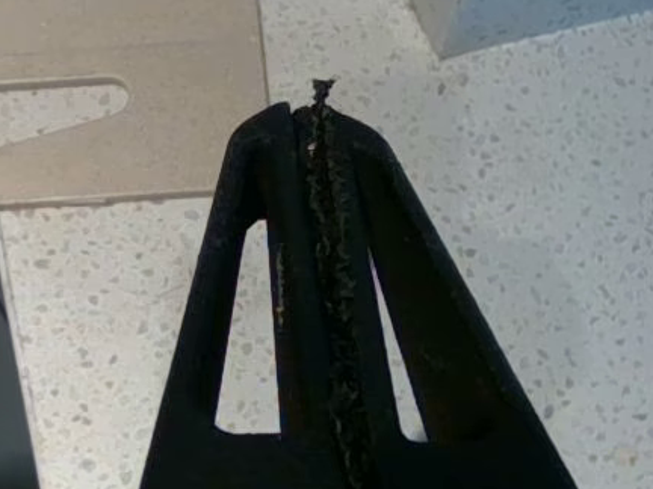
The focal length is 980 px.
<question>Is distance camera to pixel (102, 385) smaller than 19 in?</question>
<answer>yes</answer>
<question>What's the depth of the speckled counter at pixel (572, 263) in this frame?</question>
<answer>approximately 12.9 in</answer>
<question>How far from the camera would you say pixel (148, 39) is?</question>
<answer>approximately 13.3 in</answer>
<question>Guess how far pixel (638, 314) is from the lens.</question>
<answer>approximately 12.7 in</answer>
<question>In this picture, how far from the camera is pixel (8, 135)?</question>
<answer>approximately 12.7 in</answer>
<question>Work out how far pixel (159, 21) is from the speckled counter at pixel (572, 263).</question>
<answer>approximately 6.4 in</answer>
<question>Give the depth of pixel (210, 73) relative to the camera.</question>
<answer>approximately 13.3 in</answer>
